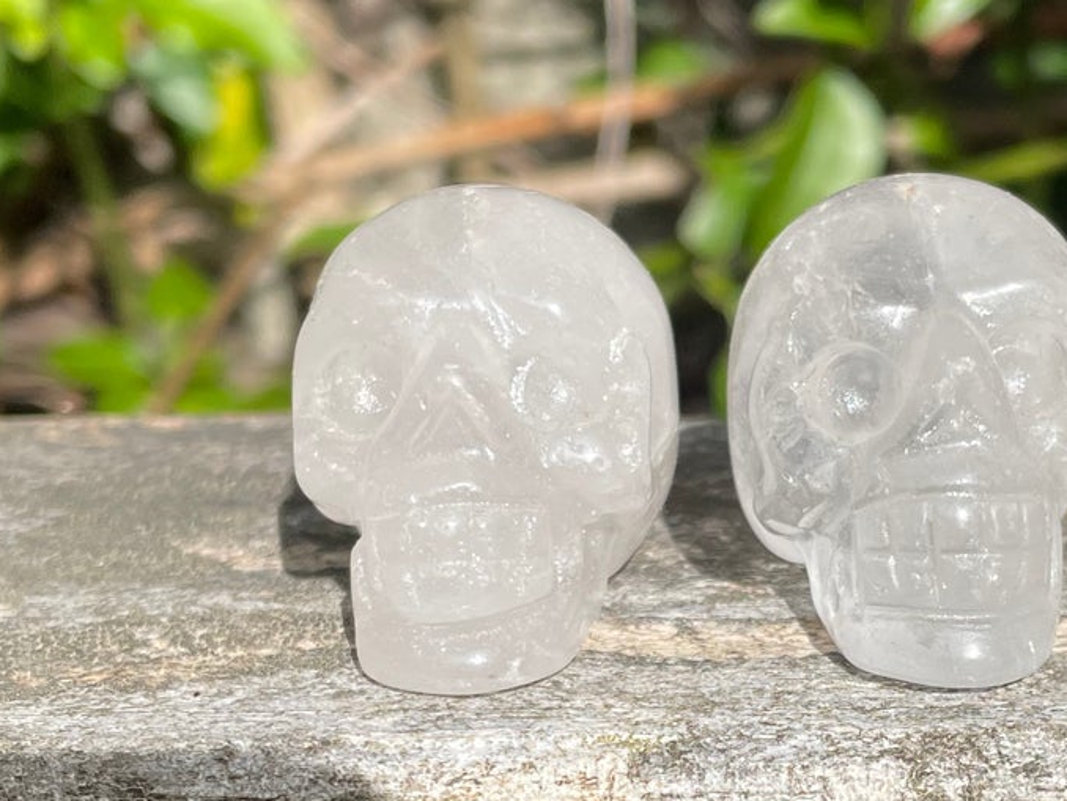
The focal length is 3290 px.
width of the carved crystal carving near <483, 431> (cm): 2.5
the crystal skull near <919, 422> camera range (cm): 21.9
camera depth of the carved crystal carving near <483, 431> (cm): 21.8
